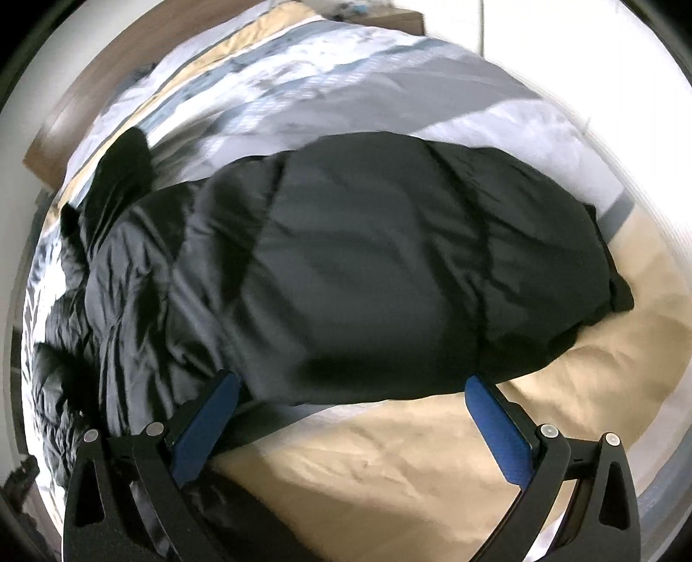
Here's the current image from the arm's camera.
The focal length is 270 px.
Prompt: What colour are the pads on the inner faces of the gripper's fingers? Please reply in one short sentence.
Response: The pads are blue.

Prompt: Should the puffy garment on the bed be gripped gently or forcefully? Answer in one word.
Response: Gently

Prompt: depth from camera for the cover at pixel x=411, y=458
Reply in plain English.
Response: Measured from the camera, the cover at pixel x=411, y=458 is 140 millimetres away.

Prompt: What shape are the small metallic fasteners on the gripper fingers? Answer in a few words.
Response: Small and round

Prompt: How far away from the viewer does the jacket at pixel x=368, y=268 sit? Reply in plain English.
Response: The depth of the jacket at pixel x=368, y=268 is 128 millimetres.

